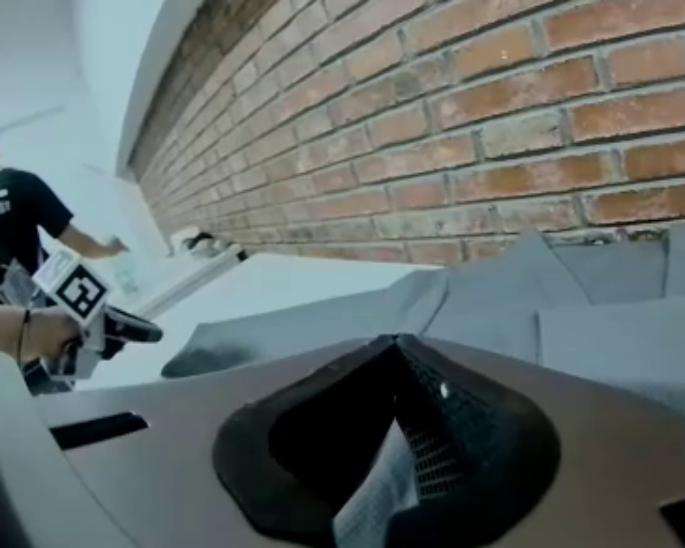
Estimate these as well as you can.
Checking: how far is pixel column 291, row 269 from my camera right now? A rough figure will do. 26 inches.
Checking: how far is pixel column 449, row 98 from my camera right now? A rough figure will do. 13 inches.
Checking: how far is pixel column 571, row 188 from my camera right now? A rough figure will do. 11 inches.
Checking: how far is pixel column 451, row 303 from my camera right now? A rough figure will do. 13 inches.
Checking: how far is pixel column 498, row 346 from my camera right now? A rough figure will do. 9 inches.
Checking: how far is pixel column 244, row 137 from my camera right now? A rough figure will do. 27 inches.
